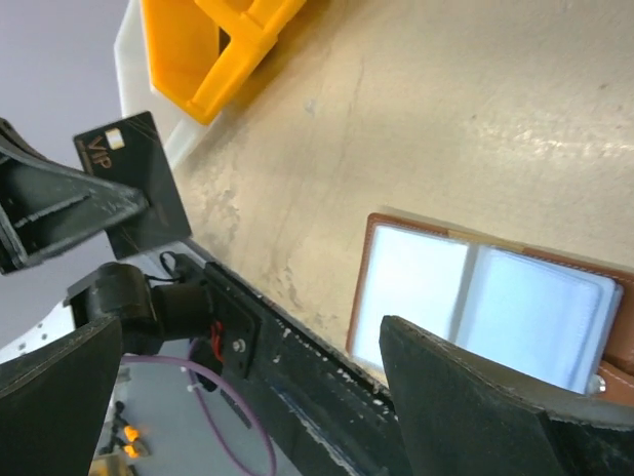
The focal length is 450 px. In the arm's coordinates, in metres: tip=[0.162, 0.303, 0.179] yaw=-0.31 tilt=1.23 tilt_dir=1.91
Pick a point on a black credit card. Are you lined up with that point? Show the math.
Black credit card: pixel (119, 149)
Going straight down, the gripper lands at: (508, 309)
Error right in the picture ≈ -0.150 m
Error up in the picture ≈ 0.096 m
Picture right, in the arm's axes = (cos(yaw), sin(yaw)) = (cos(-0.31), sin(-0.31)) = (0.952, -0.305)
Picture up, in the arm's axes = (-sin(yaw), cos(yaw)) = (0.305, 0.952)
Move = error right × picture right + error up × picture up = -0.150 × (0.952, -0.305) + 0.096 × (0.305, 0.952) = (-0.114, 0.137) m
Goal = tip + move = (0.162, 0.303) + (-0.114, 0.137) = (0.048, 0.440) m
Length of the move = √((-0.114)² + 0.137²) = 0.178 m
Lined up (within 0.02 m)? 0.178 ≥ 0.02, so no
